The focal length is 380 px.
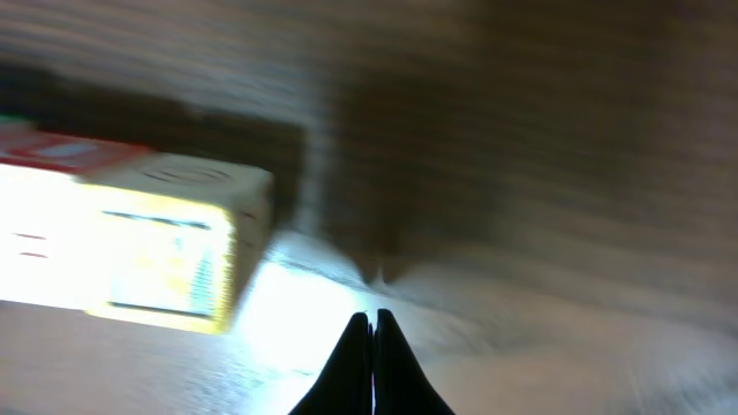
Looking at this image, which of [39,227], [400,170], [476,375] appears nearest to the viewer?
[39,227]

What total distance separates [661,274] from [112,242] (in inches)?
5.58

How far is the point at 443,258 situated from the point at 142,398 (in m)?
0.111

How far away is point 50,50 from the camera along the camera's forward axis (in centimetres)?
9.0

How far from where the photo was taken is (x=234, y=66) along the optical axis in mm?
91

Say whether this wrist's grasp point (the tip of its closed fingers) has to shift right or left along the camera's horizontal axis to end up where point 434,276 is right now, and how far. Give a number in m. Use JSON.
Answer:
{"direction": "right", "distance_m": 0.020}

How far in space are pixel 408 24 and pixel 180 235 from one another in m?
0.069

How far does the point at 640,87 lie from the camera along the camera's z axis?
92mm

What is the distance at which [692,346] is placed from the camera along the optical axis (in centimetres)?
11.6

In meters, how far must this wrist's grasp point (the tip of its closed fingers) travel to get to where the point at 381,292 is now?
0.019

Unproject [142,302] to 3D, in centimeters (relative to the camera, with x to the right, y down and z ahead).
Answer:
(-4.7, 2.1, 7.8)

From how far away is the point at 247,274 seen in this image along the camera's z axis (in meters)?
0.090

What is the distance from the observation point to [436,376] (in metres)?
0.120

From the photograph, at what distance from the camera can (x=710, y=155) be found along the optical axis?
0.097m

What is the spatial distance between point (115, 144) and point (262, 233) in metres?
0.044

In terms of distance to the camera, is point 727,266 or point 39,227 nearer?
point 39,227

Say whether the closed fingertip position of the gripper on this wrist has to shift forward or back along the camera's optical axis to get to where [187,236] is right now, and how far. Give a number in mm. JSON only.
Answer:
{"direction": "back", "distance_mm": 20}

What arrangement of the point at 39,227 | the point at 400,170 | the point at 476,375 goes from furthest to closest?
the point at 476,375, the point at 400,170, the point at 39,227

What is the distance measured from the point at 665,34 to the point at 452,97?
52 millimetres

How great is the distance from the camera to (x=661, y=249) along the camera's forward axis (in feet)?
0.346

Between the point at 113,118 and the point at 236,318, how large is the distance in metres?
0.065

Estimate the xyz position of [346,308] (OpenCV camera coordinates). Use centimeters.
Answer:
(-0.6, 3.1, 11.3)

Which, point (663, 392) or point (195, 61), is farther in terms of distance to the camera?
point (663, 392)

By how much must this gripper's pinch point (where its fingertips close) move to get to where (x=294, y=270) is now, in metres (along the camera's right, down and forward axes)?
(-0.020, -0.016, 0.014)

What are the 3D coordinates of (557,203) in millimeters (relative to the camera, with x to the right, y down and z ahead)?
(52, -1, 101)

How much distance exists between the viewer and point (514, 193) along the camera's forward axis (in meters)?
0.101

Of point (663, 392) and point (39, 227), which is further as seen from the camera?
point (663, 392)
